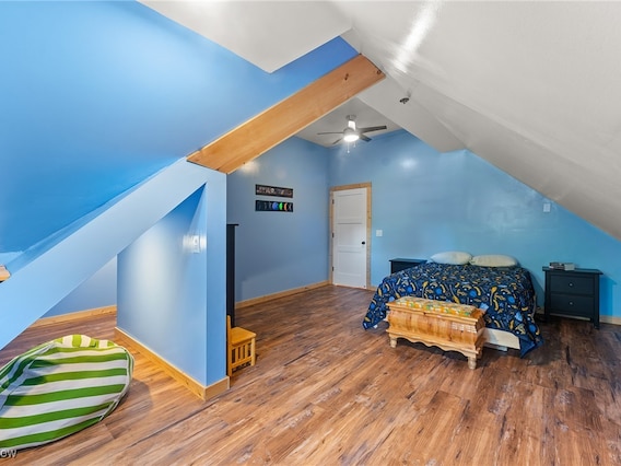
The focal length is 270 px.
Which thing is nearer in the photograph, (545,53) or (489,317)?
(545,53)

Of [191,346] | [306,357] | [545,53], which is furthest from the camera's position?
[306,357]

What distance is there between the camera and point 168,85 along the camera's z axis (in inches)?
51.7

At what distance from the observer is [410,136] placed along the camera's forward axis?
5142mm

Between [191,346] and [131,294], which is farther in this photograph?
[131,294]

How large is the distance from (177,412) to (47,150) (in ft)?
5.87

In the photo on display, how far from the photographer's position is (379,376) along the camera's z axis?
2369 millimetres

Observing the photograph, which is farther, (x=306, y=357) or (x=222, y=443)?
(x=306, y=357)

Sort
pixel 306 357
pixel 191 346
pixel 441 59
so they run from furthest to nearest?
pixel 306 357, pixel 191 346, pixel 441 59

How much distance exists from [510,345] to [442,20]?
113 inches

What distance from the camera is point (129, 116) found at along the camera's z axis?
1.32 meters

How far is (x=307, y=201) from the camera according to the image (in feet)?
18.7

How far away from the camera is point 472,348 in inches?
98.2

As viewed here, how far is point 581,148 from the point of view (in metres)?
1.46

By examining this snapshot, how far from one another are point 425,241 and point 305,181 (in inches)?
102

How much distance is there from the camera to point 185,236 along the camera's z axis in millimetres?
2215

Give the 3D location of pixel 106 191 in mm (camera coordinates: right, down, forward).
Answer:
(-1291, -260, 1702)

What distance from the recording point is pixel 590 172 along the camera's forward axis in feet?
5.76

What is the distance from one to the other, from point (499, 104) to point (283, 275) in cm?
424

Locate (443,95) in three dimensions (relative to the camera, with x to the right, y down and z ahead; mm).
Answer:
(985, -1022, 2049)

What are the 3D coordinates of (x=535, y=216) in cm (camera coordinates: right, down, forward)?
(332, -25, 409)

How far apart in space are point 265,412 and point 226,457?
0.41 meters

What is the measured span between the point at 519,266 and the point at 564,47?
13.9ft
